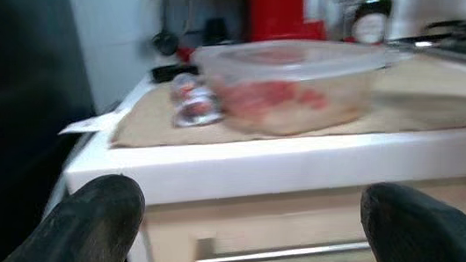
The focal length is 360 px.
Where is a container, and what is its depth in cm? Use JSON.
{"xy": [275, 86], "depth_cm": 26.3}
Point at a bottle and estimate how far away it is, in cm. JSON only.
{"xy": [369, 28], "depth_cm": 67.6}
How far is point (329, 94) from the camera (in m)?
0.279
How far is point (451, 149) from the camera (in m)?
0.272
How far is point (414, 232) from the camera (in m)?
0.076
